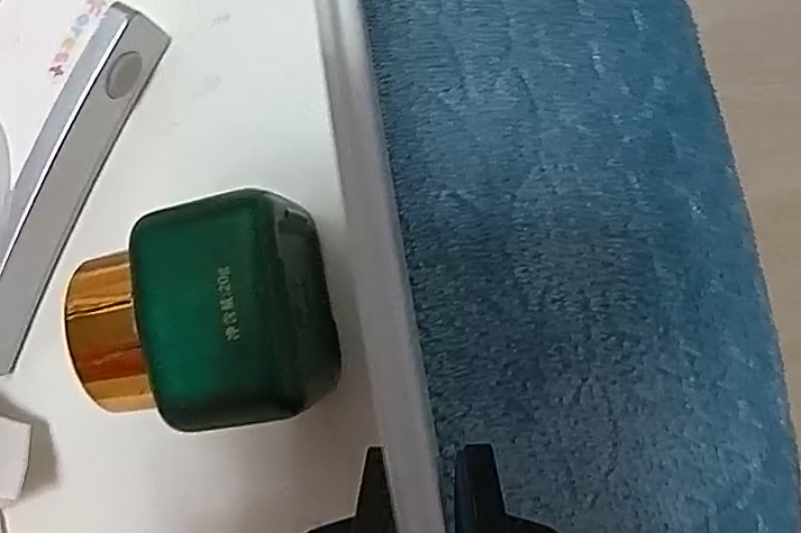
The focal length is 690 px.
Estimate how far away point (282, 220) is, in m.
0.107
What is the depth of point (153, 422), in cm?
13.8
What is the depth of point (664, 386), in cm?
12.7
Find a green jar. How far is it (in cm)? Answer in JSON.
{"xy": [227, 309], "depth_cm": 10.1}
